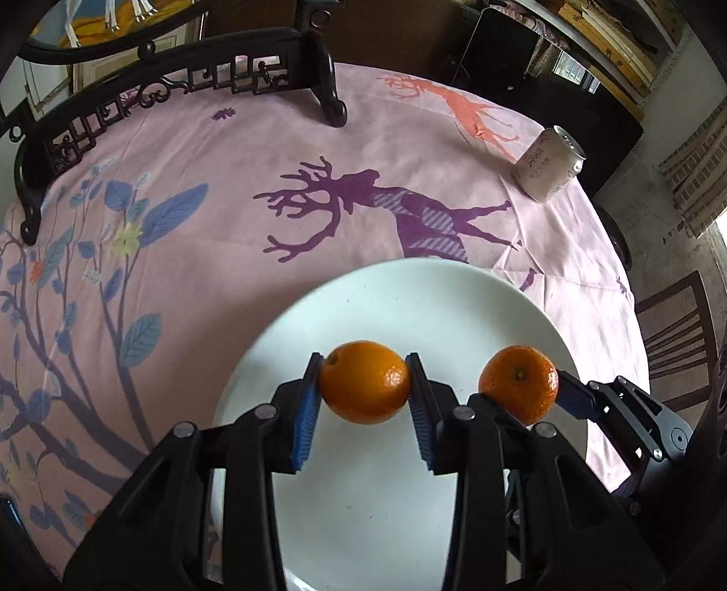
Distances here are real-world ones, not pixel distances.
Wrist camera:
- Please compute the straight-line distance between point [306, 313] and point [256, 100]. A rough figure will do.
- ~27 cm
- For the log: distance between point [226, 232] and point [283, 257]? A rough figure will do.
- ~5 cm
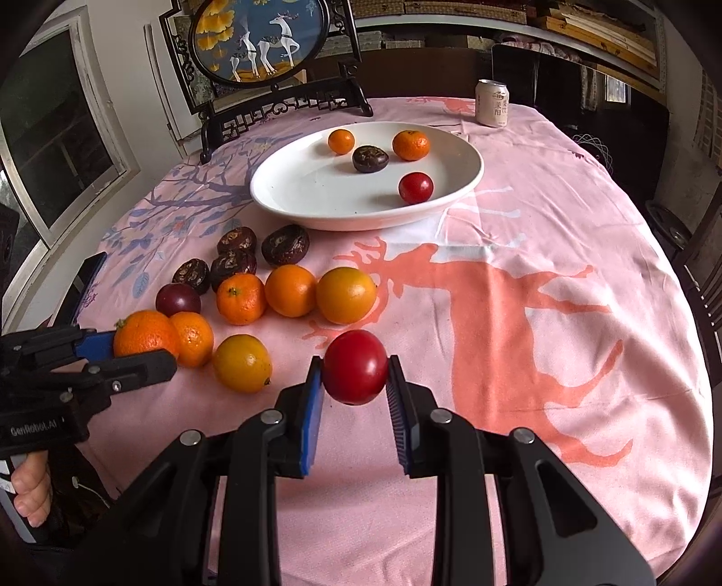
- Please compute the straight-line distance between point [288, 337] and point [252, 440]. A rough figure will do.
- ~12 cm
- For the log: distance between point [203, 143] and point [247, 445]? A rough figure will do.
- ~65 cm
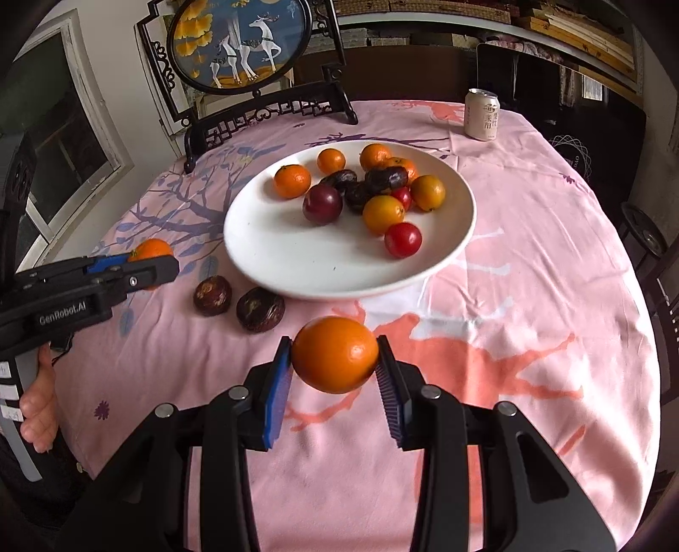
- Please compute the straight-line distance between point [394, 112] and point [467, 382]. A rough figure will do.
- ~55 cm
- For the log: distance between point [163, 103] and point [314, 377]? A rough figure will do.
- ~163 cm
